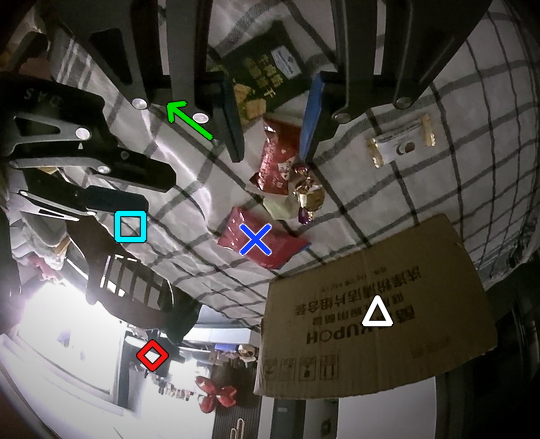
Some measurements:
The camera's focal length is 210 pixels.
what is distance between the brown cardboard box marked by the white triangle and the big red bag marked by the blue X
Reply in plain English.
About 12.7 cm apart.
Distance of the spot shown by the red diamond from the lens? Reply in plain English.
Maybe 235.6 cm.
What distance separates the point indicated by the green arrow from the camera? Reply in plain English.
Around 7.0 cm.
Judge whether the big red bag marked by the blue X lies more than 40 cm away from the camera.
No.
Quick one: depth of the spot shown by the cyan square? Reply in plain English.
Maybe 22.2 cm.
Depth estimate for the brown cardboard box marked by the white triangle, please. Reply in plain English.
14.6 cm from the camera.
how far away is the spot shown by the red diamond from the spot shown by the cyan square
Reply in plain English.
Roughly 366.6 cm in a straight line.
